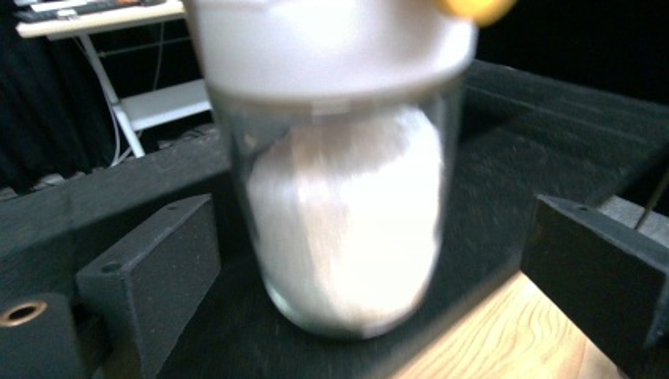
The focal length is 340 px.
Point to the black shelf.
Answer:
(553, 119)

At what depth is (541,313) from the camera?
309 millimetres

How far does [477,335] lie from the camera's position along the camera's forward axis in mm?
297

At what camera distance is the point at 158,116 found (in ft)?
5.087

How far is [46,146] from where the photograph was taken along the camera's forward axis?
1.461m

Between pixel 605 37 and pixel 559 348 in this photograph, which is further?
pixel 605 37

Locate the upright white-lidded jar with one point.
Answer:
[347,182]

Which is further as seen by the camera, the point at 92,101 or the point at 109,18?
the point at 92,101

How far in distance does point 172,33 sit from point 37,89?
22.78 inches

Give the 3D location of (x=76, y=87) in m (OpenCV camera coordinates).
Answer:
(-1.036, -0.410, 1.362)

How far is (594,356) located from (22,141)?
6.180 feet

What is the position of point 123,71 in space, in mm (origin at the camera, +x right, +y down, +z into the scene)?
(-921, -515, 1484)

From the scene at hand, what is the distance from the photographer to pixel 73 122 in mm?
1446

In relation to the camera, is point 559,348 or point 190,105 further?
point 190,105

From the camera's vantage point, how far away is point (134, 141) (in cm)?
151.0

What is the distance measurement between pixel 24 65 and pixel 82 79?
0.569ft

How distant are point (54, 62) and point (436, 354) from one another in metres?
1.681

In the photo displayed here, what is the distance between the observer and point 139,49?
149.1 cm

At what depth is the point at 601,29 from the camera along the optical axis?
56.7 centimetres
